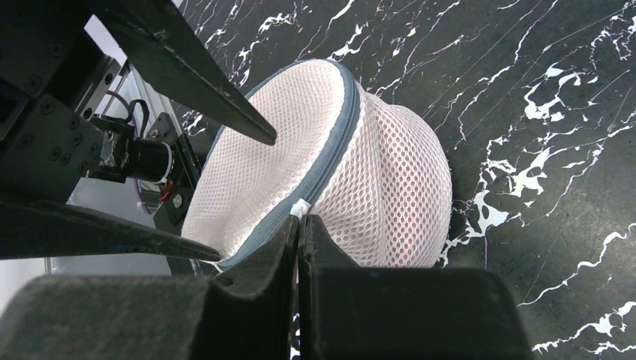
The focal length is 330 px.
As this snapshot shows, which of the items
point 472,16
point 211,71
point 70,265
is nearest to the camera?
point 211,71

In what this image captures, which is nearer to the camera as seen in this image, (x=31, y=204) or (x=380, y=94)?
(x=31, y=204)

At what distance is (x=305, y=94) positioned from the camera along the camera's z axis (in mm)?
202

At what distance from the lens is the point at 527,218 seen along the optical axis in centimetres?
22.6

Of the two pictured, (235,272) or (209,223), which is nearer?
(235,272)

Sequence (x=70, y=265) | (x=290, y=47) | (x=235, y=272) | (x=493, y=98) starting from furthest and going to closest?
(x=70, y=265)
(x=290, y=47)
(x=493, y=98)
(x=235, y=272)

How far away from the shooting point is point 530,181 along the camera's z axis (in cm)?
22.9

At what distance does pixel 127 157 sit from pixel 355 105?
1.246 feet

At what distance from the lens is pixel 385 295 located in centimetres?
3.3

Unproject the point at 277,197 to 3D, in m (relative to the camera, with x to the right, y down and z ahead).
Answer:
(-0.020, 0.007, 0.155)

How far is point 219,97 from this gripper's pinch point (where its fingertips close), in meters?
0.066

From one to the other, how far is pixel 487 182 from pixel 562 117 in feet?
0.213

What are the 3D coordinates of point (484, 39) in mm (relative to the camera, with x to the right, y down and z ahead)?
(135, -118, 263)

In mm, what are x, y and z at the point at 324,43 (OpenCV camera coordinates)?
(7, -158, 364)

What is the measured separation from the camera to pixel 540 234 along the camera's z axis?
220 mm

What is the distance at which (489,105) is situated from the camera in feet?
0.829

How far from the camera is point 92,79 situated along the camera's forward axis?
5.99 inches

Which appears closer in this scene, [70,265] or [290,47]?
[290,47]

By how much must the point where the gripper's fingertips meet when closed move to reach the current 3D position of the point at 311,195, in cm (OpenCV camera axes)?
(0.5, -1.2, 0.0)

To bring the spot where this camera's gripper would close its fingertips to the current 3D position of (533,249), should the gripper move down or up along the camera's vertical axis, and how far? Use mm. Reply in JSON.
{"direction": "down", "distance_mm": 28}

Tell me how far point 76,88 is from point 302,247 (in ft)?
0.434

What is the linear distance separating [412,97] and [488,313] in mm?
284

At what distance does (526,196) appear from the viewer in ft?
0.750

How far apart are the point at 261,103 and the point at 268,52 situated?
23.0 cm

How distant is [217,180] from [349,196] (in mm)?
108

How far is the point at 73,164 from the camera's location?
0.483 feet

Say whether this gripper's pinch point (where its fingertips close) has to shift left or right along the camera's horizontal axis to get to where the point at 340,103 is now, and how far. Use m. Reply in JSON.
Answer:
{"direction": "right", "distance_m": 0.020}
